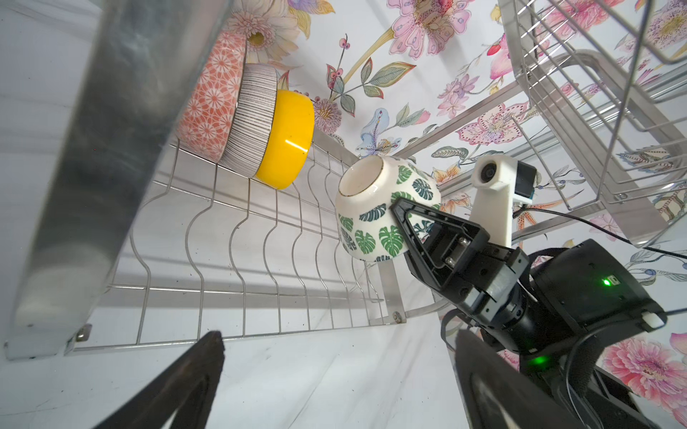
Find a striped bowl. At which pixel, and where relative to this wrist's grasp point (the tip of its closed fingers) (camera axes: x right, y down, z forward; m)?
(252, 119), offset (-0.078, -0.126, 0.120)

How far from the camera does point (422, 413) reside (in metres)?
0.426

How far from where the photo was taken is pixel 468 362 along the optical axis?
0.286ft

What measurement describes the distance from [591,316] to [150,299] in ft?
1.209

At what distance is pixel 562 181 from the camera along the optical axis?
0.600 metres

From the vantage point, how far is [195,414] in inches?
3.13

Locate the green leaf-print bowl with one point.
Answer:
(371,208)

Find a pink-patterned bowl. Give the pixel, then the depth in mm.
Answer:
(212, 100), 190 mm

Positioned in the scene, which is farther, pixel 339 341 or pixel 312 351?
pixel 339 341

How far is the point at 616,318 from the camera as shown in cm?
19.3

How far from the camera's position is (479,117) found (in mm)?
567

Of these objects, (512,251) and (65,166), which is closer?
(65,166)

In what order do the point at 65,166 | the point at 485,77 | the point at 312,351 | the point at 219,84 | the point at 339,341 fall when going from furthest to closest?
the point at 485,77 → the point at 339,341 → the point at 312,351 → the point at 219,84 → the point at 65,166

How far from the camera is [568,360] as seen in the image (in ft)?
0.652

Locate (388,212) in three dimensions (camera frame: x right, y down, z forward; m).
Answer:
(0.042, 0.002, 0.211)

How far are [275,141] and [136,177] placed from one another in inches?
6.93

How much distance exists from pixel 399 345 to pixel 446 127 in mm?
377

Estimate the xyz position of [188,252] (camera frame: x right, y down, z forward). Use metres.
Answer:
(-0.147, 0.039, 0.233)

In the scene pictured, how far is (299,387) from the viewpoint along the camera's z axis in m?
0.272

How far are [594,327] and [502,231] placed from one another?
0.102m
